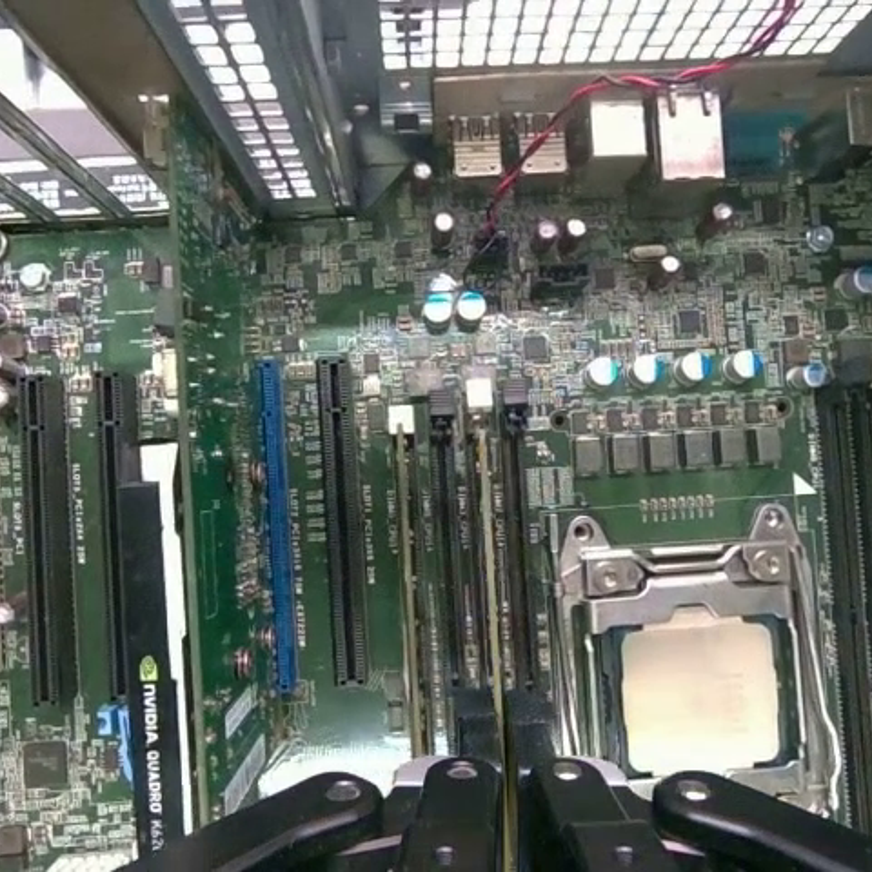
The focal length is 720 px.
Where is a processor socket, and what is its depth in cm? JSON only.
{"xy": [694, 663], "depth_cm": 20.0}
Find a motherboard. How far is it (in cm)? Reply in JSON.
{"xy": [333, 273], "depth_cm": 20.8}
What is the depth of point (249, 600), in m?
0.17
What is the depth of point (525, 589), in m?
0.20
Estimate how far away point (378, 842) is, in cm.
10.1
